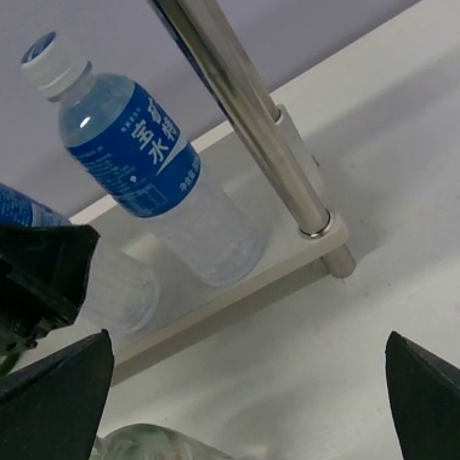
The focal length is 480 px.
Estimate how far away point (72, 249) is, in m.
0.319
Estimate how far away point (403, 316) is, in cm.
37.8
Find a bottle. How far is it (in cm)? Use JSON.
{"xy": [117, 132], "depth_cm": 27.4}
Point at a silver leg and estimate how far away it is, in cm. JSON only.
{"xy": [198, 24], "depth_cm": 24.3}
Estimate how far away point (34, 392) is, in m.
0.102
